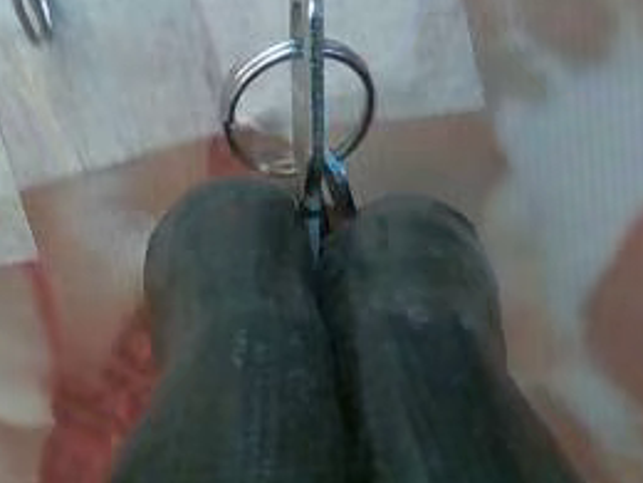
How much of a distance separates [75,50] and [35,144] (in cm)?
1.5

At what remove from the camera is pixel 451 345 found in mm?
72

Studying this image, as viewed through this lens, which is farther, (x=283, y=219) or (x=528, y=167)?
(x=528, y=167)

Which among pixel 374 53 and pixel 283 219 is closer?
pixel 283 219

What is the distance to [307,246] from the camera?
0.343 ft

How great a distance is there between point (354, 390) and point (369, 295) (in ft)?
0.038

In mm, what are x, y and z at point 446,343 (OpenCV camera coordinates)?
(9, 7, 72)

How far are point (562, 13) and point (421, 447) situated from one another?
0.084 metres

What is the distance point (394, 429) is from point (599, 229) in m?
0.087

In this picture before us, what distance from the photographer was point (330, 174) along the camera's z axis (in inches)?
4.82

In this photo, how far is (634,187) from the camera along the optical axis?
0.141 meters

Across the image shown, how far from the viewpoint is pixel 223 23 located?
0.131m

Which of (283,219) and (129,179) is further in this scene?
(129,179)

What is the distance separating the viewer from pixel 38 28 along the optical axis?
13.0 cm

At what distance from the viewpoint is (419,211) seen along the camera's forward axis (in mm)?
104

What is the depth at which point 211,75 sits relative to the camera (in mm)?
133

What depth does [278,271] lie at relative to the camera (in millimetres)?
86

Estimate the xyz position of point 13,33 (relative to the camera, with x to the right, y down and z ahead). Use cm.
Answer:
(-4.2, -2.8, 13.1)

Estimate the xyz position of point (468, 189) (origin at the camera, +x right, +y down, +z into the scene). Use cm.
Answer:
(2.0, -0.7, 14.0)

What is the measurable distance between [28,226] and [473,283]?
79 millimetres

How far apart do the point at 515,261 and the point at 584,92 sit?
2.5 centimetres
